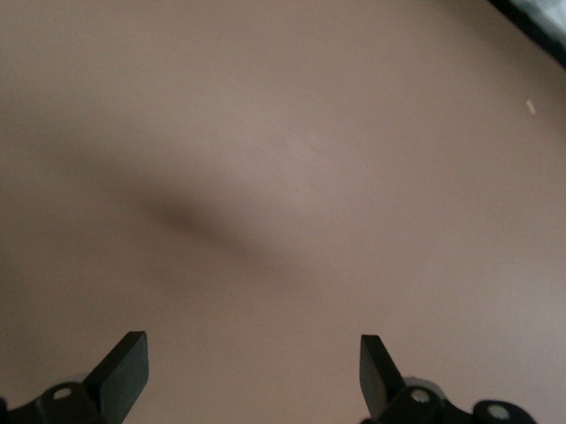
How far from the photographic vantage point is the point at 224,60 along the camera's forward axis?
14.47 inches

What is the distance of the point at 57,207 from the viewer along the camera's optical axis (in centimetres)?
36.2

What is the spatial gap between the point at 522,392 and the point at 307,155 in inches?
17.33

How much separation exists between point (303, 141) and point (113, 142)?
7.68 inches

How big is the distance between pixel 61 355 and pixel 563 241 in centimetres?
61.6

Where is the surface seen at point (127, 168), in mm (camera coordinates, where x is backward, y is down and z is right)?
(-367, -44, -158)

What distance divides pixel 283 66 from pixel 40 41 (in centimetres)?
23.2

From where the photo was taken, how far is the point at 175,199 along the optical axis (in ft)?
1.244

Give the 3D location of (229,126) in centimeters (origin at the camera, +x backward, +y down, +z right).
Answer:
(-37.8, -8.9, -5.6)

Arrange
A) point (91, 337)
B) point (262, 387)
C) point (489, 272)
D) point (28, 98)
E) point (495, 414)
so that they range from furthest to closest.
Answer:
point (489, 272) > point (262, 387) > point (91, 337) > point (28, 98) > point (495, 414)

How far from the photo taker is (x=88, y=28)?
0.343m

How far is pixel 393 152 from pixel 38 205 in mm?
379

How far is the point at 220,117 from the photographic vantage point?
14.76 inches

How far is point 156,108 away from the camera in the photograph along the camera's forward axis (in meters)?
0.363

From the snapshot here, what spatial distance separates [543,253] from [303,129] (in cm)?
35.2

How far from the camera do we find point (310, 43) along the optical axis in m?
0.379

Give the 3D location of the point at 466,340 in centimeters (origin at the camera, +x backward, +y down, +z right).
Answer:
(-46.5, 16.6, 23.6)

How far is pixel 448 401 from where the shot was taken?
10.9cm

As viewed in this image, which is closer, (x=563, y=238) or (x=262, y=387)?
(x=262, y=387)

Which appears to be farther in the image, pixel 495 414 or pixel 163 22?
pixel 163 22

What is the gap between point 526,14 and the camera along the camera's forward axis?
0.401m

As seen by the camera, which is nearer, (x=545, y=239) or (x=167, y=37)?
(x=167, y=37)

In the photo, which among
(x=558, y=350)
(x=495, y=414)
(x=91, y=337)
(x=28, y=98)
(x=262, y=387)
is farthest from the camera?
(x=558, y=350)
